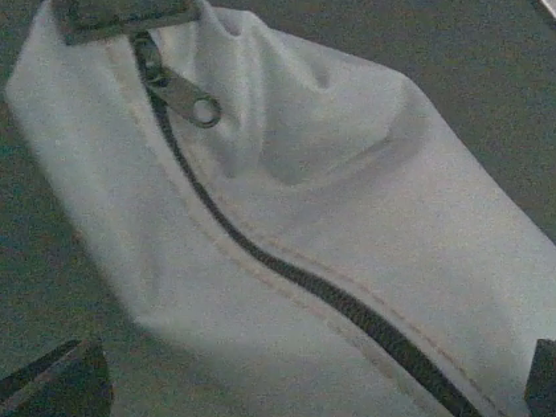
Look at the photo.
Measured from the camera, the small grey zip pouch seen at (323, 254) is 0.102 meters away.
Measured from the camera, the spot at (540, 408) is 0.093 meters away.
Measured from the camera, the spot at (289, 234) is 0.105 meters away.
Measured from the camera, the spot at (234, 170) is 0.111 meters away.
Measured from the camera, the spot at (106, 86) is 0.102 meters away.
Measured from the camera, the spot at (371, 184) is 0.113 meters away.
